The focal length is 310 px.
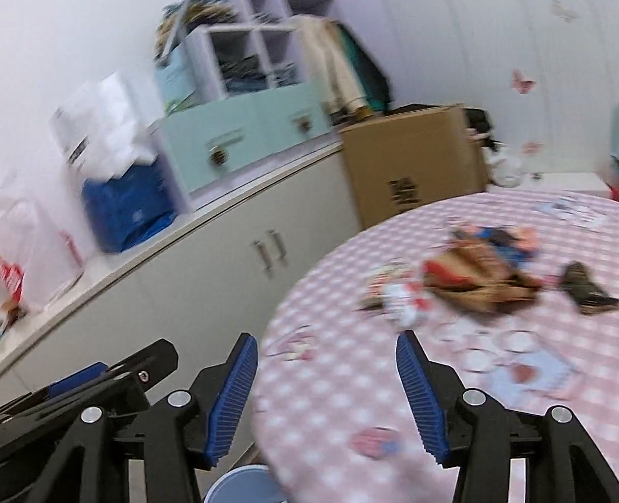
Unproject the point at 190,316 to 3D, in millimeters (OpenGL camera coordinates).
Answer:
(-306, -164, -749)

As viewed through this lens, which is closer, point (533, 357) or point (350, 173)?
point (533, 357)

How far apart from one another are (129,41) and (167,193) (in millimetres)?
768

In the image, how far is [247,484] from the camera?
2.081ft

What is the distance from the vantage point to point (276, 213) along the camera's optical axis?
971mm

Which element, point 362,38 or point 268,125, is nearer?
point 268,125

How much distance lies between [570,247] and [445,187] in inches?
31.62

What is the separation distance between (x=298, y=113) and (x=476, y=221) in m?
0.940

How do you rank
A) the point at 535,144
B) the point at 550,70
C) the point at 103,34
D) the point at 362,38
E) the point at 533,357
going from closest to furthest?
the point at 533,357 < the point at 103,34 < the point at 550,70 < the point at 535,144 < the point at 362,38

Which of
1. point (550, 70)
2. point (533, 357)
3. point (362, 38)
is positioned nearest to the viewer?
point (533, 357)

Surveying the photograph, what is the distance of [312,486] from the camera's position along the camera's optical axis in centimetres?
16.3

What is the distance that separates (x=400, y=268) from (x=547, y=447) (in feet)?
1.096

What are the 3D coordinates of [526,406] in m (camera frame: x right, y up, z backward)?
(0.147, -0.106, -0.156)

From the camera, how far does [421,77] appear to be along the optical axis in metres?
1.449

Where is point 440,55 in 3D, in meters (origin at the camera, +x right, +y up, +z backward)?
(0.680, 1.056, -1.327)

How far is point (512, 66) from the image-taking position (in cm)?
113.4

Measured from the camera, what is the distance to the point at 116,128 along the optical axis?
68.4 centimetres

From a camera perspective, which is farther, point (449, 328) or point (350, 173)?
point (350, 173)

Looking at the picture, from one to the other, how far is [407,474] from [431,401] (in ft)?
0.411

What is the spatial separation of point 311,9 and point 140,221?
1.578m

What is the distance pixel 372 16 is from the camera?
134.8 cm

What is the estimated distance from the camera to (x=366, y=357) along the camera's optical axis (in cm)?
26.1

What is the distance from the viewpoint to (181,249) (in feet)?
2.396
